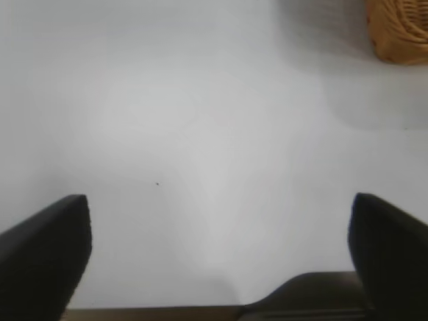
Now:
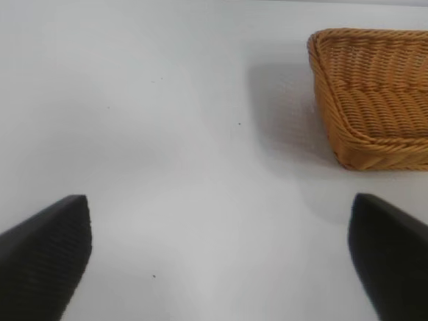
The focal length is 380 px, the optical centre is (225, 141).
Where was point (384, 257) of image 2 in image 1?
on the gripper
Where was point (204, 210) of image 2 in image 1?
[213, 112]
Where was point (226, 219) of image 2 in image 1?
[238, 123]
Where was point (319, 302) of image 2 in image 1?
[335, 217]
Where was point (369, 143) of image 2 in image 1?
[426, 41]
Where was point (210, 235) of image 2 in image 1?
[220, 142]
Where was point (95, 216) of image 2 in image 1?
[88, 116]
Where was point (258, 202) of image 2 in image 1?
[275, 102]
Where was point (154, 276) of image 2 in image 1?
[157, 184]
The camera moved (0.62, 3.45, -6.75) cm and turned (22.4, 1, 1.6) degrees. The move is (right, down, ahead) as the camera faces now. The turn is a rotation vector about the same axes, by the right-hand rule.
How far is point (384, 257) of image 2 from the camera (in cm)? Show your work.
Match in image 1: it moves with the camera, so can't triangulate
Estimated depth ≈ 10.3 cm
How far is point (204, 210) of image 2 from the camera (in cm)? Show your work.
Match in image 1: (213, 112)
Lens distortion: small
Corrected for the turn = (213, 112) rotated by (-22.4, -1, -1.6) degrees = (207, 265)
Parallax in y = 265 − 210 = 55 px
Pixels from centre = 265 − 141 = 124 px
Depth = (focal length × move down − pixels from centre × move ahead) / parallax = (380 × 3.45 − 124 × (-6.75)) / 55 = (1311 − (-837)) / 55 = 2148 / 55 = 39.1 cm
